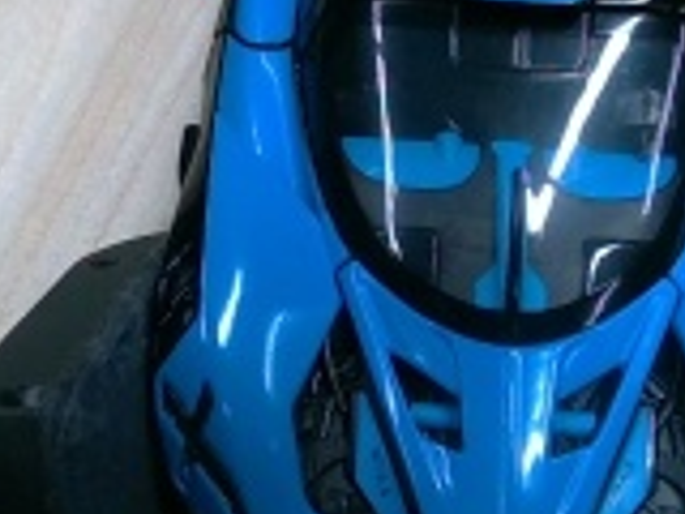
<question>What is the depth value of the glossy blue toy car near (511, 212)?</question>
<answer>roughly 7.8 cm</answer>
<question>What is the depth value of point (361, 220)?</question>
<answer>roughly 7.9 cm</answer>
<question>What is the depth value of point (293, 464)?</question>
<answer>roughly 7.4 cm</answer>
<question>What is the depth value of point (113, 224)?</question>
<answer>roughly 11.9 cm</answer>
<question>What is the depth value of point (177, 32)?</question>
<answer>roughly 13.0 cm</answer>
